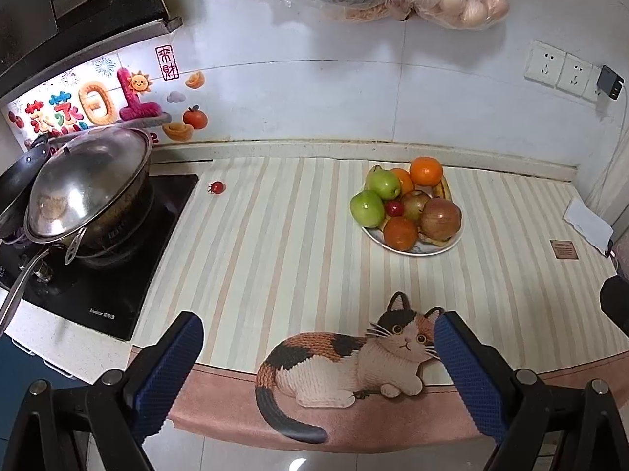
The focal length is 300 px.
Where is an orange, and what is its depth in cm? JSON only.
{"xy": [424, 169], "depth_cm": 50.2}
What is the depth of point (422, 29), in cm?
42.4
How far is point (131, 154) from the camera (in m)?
0.47
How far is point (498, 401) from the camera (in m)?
0.06
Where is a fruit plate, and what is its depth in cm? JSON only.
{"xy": [422, 248], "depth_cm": 49.2}
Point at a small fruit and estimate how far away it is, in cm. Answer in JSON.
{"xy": [367, 211], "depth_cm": 47.1}
